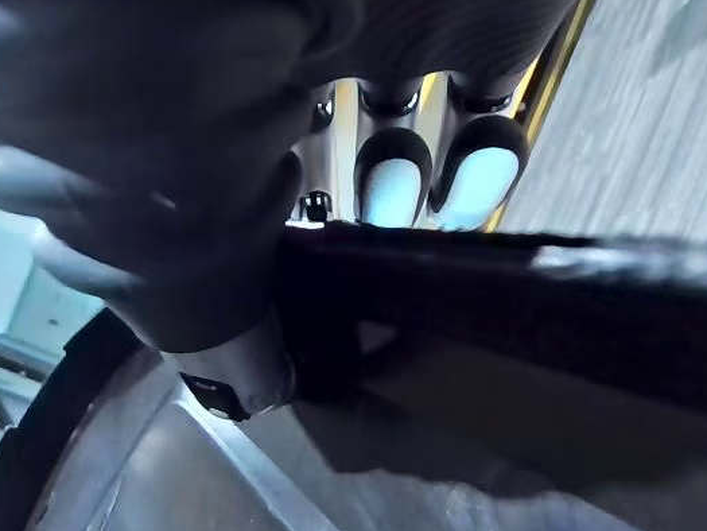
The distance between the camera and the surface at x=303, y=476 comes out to 95 millimetres.
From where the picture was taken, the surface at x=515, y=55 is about 73 millimetres away.
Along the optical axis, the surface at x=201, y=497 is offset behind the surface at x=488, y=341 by 39 millimetres.
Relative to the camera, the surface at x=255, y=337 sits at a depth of 77 millimetres.
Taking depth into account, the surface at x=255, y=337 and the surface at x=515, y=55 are 67 millimetres apart.
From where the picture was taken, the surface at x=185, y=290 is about 59 millimetres away.
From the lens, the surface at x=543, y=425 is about 72 millimetres away.
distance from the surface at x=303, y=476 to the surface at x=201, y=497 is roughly 43 millimetres
